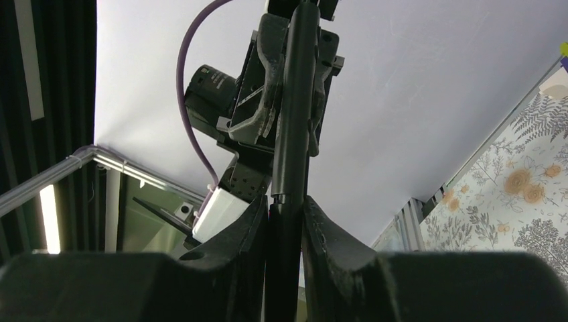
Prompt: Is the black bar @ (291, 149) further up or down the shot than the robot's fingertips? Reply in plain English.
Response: In the shot, the black bar @ (291, 149) appears further up.

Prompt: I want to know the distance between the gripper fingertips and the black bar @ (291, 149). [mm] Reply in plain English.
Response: The distance separating the black bar @ (291, 149) from the fingertips is 37 mm.

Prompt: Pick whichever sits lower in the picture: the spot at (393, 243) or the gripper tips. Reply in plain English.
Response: The spot at (393, 243) is lower in the picture.

